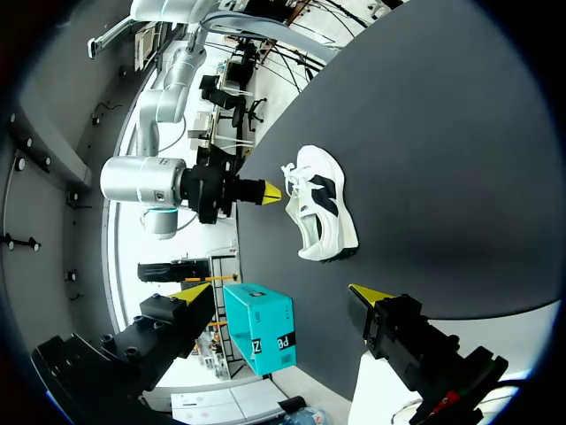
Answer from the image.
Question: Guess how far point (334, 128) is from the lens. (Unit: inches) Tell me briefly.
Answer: Close to 16.7 in.

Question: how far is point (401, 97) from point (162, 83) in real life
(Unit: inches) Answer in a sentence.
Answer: I'd say 206.8 in.

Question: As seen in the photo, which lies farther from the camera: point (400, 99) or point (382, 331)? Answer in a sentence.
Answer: The more distant is point (400, 99).

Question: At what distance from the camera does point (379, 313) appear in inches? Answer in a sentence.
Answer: I'd say 2.7 in.

